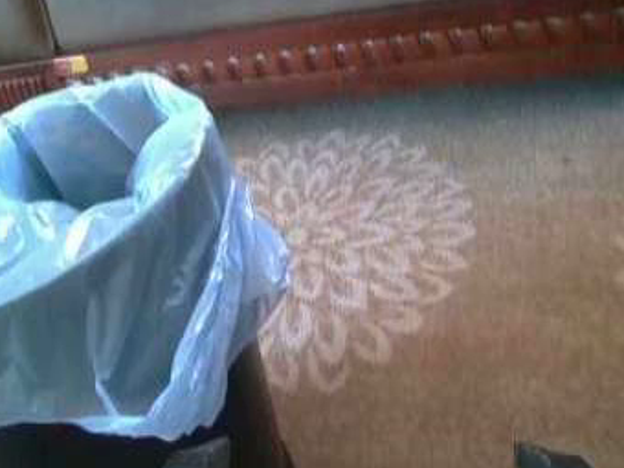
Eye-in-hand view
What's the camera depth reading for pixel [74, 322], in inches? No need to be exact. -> 12
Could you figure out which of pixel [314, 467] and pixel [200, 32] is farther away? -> pixel [200, 32]
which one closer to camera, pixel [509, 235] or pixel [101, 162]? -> pixel [101, 162]
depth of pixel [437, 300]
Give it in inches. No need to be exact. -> 25
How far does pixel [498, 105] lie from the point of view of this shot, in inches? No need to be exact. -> 36
